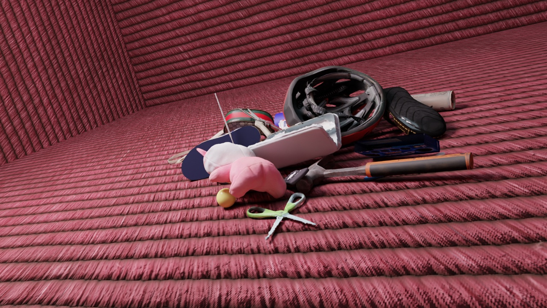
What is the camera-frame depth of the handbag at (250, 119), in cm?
119.7
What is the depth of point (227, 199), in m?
0.793
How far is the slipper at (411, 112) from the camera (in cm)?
100.6
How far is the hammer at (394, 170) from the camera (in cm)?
75.4
